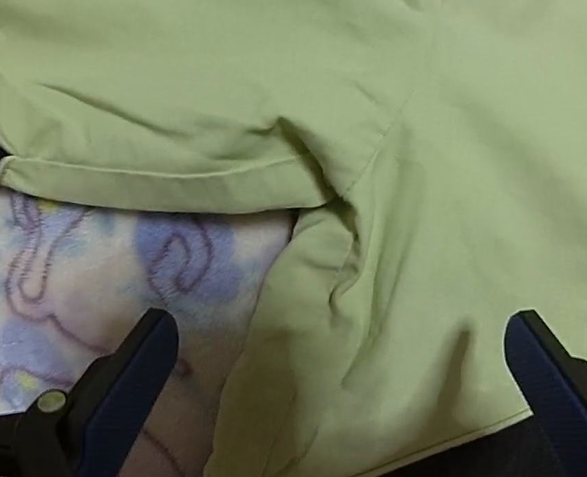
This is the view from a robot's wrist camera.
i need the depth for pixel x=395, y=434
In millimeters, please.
139
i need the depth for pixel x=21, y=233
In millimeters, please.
156
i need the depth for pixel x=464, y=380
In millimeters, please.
140
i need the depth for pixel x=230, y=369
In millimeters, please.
148
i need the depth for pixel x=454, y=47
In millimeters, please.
143
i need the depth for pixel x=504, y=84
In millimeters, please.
142
